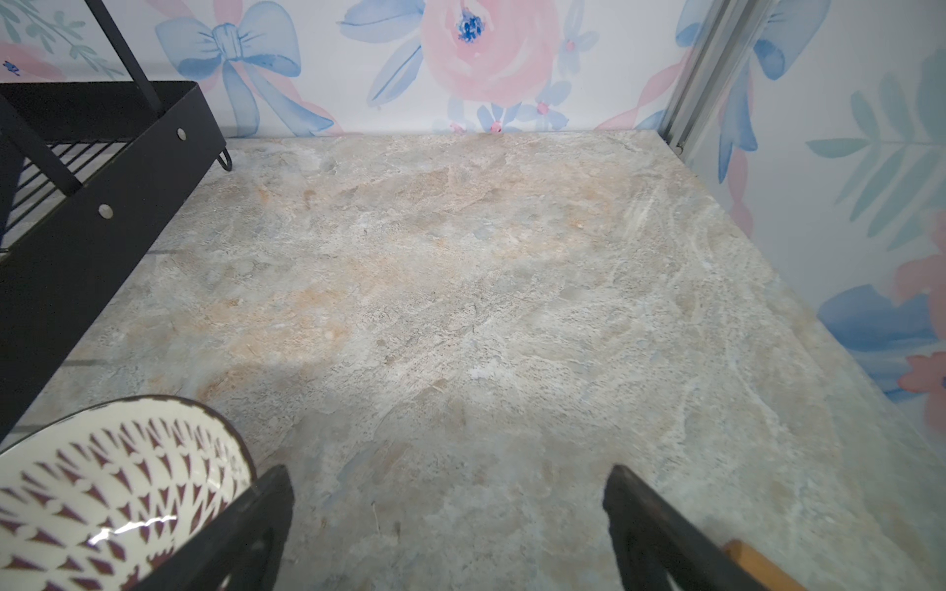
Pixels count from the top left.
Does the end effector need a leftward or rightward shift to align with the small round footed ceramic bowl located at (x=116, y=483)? Hmm, left.
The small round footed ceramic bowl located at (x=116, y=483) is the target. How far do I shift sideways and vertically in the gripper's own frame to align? The sideways and vertical offset from the gripper's axis to the small round footed ceramic bowl located at (x=116, y=483) is 139 mm to the left and 38 mm down.
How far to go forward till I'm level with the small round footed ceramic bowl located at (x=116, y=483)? The small round footed ceramic bowl located at (x=116, y=483): 26 mm.
